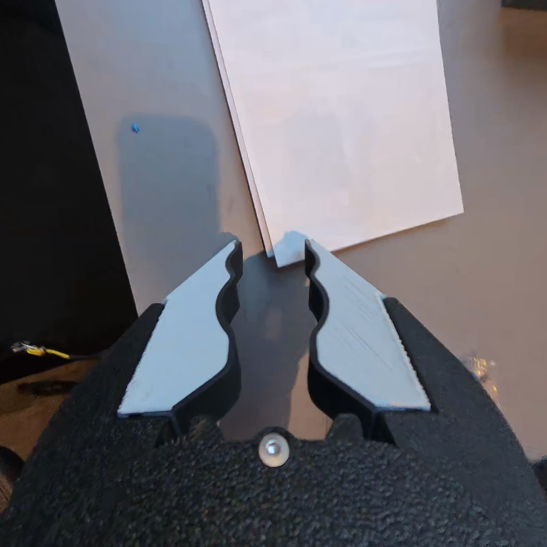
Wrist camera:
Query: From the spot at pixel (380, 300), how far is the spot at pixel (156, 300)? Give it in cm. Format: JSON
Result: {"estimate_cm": 11.5}
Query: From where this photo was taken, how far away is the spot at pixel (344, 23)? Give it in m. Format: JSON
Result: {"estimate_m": 0.150}
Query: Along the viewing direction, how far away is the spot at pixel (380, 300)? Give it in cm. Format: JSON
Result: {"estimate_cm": 9.4}
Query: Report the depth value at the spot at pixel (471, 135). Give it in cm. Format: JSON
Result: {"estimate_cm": 18.1}
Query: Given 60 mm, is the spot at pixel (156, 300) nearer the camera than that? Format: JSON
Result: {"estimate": false}
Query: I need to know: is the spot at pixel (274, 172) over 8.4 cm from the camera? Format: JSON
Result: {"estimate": true}
